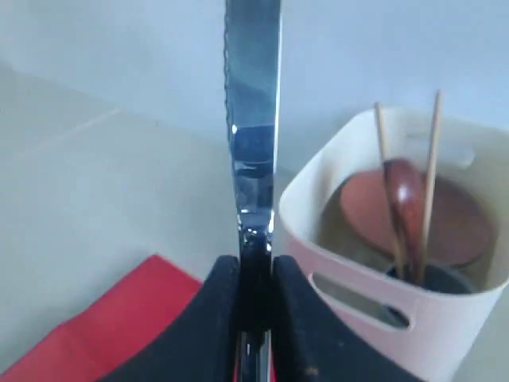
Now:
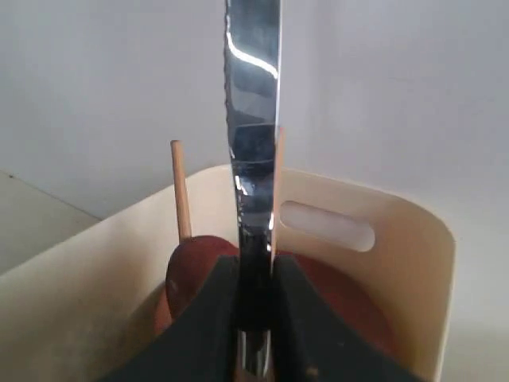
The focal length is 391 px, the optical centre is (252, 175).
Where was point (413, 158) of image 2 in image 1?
[506, 105]
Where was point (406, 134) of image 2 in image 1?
[503, 90]
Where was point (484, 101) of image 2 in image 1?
out of view
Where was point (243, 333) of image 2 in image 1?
moved
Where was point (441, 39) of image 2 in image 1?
out of view
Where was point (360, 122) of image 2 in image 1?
[471, 82]
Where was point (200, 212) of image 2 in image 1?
[353, 145]
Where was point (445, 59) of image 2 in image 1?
out of view
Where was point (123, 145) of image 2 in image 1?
hidden
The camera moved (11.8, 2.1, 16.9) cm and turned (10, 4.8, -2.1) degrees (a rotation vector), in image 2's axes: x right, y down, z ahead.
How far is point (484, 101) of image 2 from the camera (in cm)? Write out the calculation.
In image 1: out of view, so can't triangulate
Depth by eye ≈ 21.5 cm
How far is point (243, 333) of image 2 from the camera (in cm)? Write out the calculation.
In image 1: it moved, so can't triangulate
Depth by eye ≈ 10.7 cm
